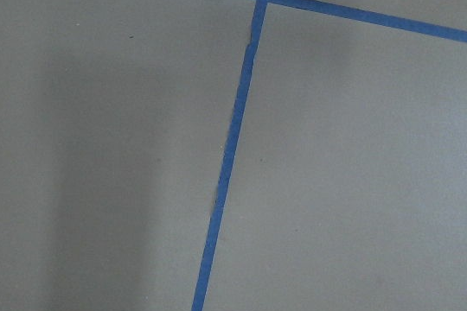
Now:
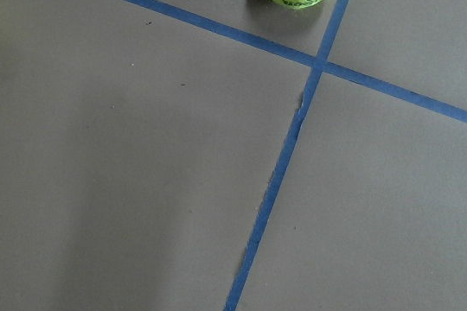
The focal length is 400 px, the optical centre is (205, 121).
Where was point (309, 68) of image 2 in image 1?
[253, 1]
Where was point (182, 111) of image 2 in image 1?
[135, 64]
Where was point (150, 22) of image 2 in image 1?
out of view
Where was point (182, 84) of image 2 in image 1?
[131, 36]
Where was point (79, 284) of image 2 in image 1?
[63, 245]
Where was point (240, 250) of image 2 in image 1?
[212, 189]
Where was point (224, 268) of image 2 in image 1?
[199, 208]
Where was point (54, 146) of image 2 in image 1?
[15, 117]
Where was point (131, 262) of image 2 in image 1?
[109, 216]
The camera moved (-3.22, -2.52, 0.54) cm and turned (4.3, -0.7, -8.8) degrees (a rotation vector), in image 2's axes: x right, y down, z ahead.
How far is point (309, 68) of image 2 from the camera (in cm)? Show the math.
Match in image 1: (253, 1)
Lens distortion: small
Corrected for the turn = (253, 1) rotated by (-4.3, 0.7, 8.8) degrees = (272, 42)
Parallax in x = 272 - 309 = -37 px
Pixels from centre = 272 - 205 = 67 px
Depth = (focal length * move right - pixels from centre * move ahead) / parallax = (400 * (-3.22) - 67 * 0.54) / (-37) = (-1288 - 36.18) / (-37) = -1324.18 / (-37) = 35.8 cm
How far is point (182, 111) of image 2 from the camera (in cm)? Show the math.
Match in image 1: (135, 64)
Lens distortion: small
Corrected for the turn = (135, 64) rotated by (-4.3, 0.7, 8.8) degrees = (148, 85)
Parallax in x = 148 - 182 = -34 px
Pixels from centre = 148 - 205 = -57 px
Depth = (focal length * move right - pixels from centre * move ahead) / parallax = (400 * (-3.22) - (-57) * 0.54) / (-34) = (-1288 - (-30.78)) / (-34) = -1257.22 / (-34) = 37.0 cm
